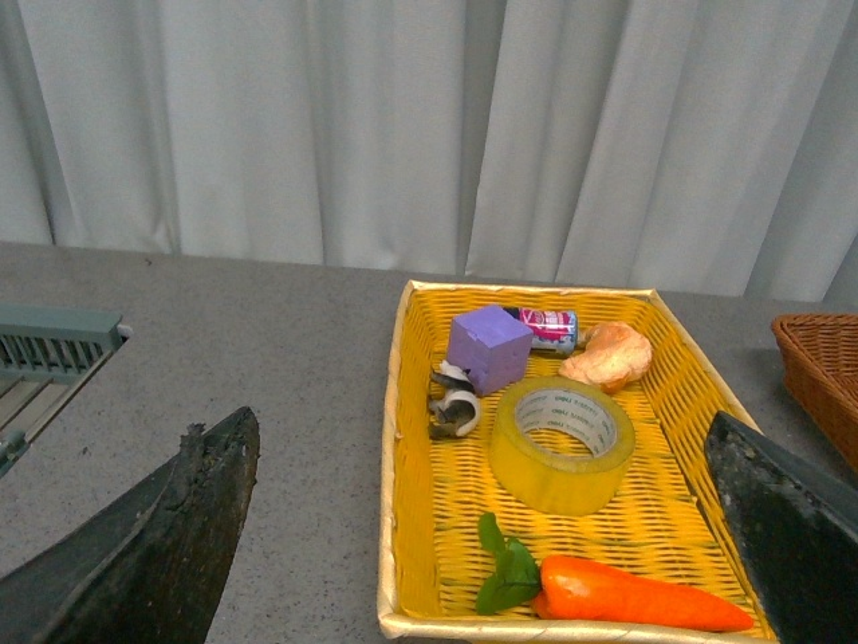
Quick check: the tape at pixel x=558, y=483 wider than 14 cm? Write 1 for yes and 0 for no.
0
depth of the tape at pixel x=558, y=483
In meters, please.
0.396 m
